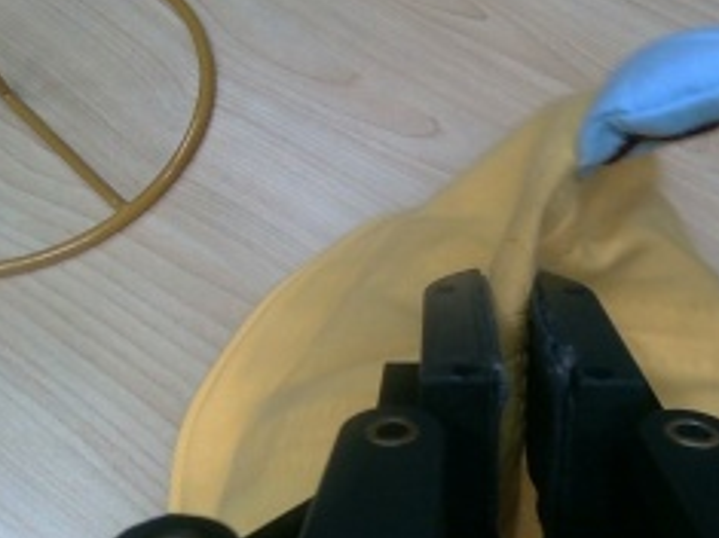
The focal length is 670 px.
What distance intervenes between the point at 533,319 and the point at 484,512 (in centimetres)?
3.0

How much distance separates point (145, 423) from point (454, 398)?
0.17m

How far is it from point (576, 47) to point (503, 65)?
35 millimetres

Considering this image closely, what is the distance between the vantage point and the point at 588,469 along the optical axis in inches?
2.93

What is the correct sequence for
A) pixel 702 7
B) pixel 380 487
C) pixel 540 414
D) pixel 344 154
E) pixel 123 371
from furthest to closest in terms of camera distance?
pixel 702 7
pixel 344 154
pixel 123 371
pixel 540 414
pixel 380 487

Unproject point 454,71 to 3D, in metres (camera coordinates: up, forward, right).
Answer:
(0.083, 0.282, 0.041)

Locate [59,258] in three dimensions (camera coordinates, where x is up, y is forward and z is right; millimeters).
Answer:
(3, 253, -107)

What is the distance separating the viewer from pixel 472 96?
0.28 m

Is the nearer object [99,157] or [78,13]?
[99,157]

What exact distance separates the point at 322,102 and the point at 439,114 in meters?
0.05

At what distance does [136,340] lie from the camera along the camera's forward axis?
0.785 ft

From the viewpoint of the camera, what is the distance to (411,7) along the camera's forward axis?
29.8cm

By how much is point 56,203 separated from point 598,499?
0.24m

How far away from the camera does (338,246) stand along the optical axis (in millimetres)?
244

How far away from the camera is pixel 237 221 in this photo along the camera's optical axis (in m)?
0.26

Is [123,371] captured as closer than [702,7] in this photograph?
Yes

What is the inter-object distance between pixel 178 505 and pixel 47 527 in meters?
0.04

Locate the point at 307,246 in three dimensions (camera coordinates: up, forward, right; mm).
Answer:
(8, 251, -18)

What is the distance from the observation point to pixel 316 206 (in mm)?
258

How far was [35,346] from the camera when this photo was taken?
24.1cm

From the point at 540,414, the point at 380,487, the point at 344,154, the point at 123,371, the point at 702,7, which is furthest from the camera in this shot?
the point at 702,7

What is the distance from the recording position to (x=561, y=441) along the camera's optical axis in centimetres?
7.6

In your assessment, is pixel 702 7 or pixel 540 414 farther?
pixel 702 7
